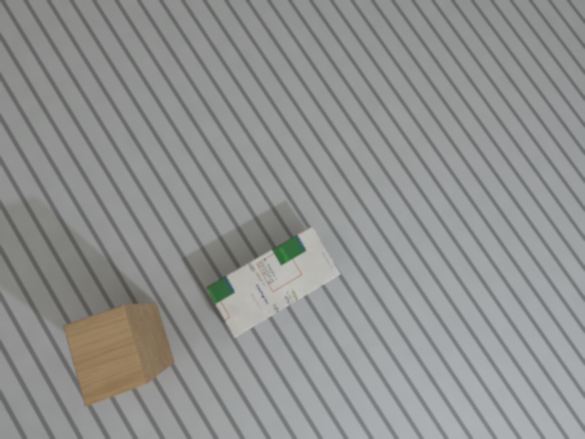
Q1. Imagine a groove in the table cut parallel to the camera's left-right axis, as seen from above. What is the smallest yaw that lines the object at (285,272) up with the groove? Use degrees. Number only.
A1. 30

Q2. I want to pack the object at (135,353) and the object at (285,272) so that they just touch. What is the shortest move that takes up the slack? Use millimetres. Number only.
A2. 45

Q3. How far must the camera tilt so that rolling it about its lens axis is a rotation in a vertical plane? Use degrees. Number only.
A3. 79

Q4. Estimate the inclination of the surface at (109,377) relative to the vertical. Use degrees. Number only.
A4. 90

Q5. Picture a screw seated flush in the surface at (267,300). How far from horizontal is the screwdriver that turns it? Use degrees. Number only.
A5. 90

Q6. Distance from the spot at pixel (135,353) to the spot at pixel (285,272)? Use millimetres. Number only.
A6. 129

